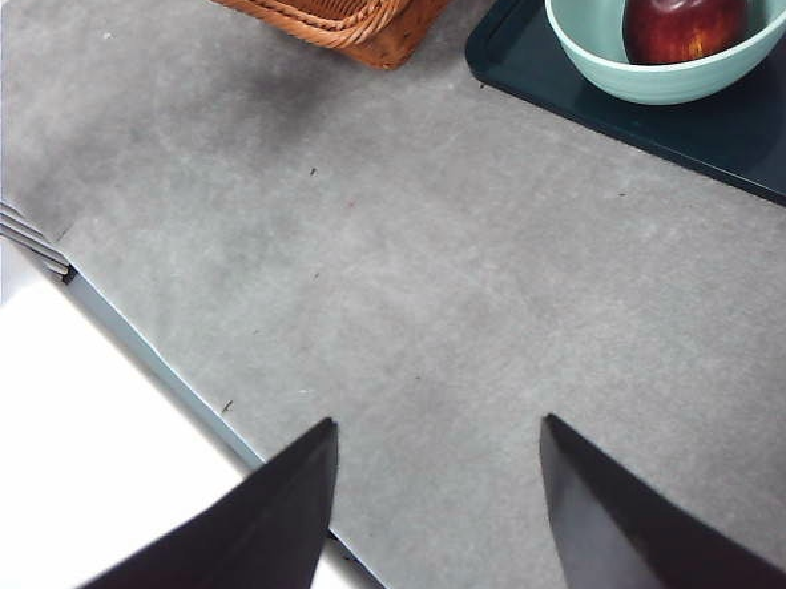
If you want to line up with the dark tray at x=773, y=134, is it a left or a right move?
My answer: right.
Estimate the distance from the fingertips to the bowl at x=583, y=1. Use cm.
I'd put it at 28.4 centimeters.
gripper pushed 10 centimeters where it points... still short of the dark tray?
Yes
Tell me whether the hand should shift up or down, as the wrist camera sees it, to point at the dark tray.
Move the hand up.
